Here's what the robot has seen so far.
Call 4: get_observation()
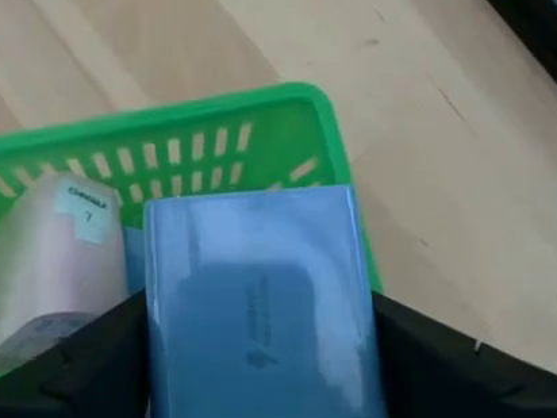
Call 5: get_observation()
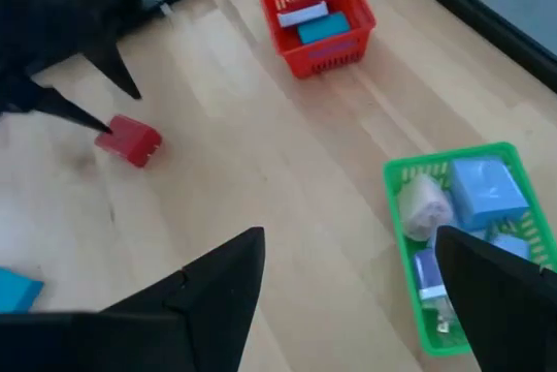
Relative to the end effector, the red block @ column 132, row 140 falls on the left.
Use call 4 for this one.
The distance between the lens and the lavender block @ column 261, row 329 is 84 mm.
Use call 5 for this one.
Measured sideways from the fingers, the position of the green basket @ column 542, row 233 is 157 mm to the right.
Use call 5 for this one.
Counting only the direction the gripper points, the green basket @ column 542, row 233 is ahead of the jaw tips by 130 mm.
